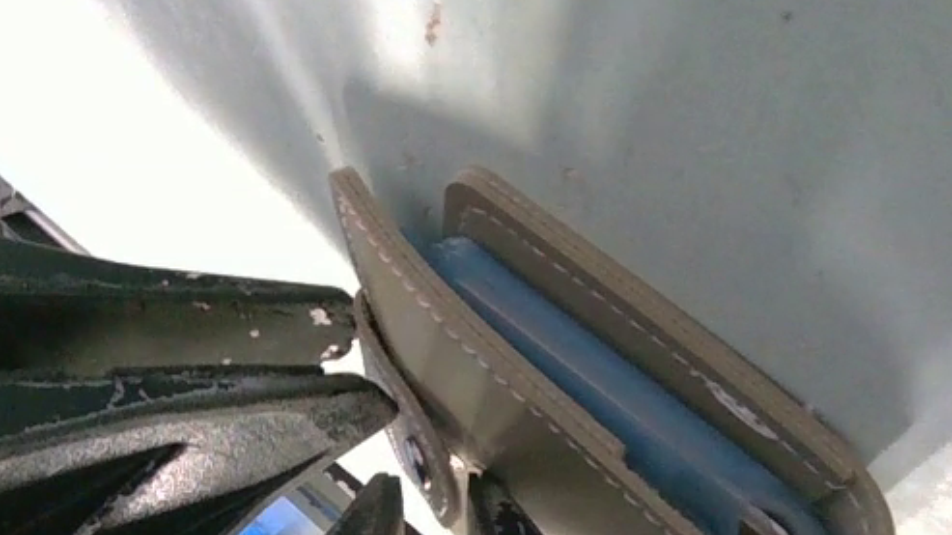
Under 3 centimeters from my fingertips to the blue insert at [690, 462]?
Nope.
